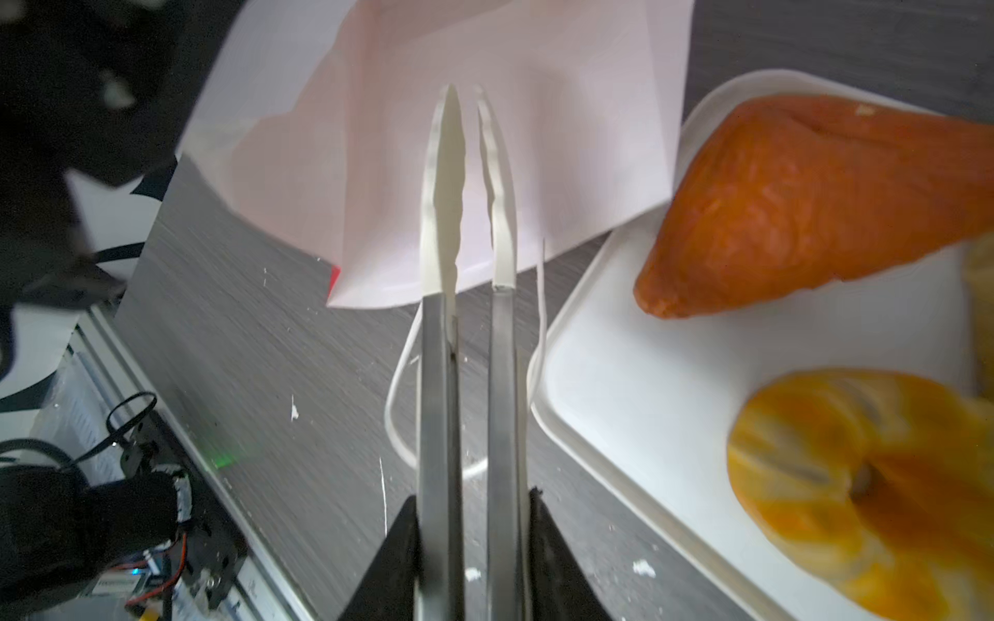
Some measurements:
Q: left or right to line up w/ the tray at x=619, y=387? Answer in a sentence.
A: For the tray at x=619, y=387, it's right.
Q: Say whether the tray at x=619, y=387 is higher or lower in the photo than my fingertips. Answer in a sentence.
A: In the photo, the tray at x=619, y=387 appears higher than the fingertips.
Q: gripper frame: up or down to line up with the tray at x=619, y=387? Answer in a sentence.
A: Move down.
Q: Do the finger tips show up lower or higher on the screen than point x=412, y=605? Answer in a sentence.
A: In the photo, the finger tips appear higher than point x=412, y=605.
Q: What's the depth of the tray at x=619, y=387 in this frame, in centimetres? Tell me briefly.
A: 20.3 centimetres from the camera.
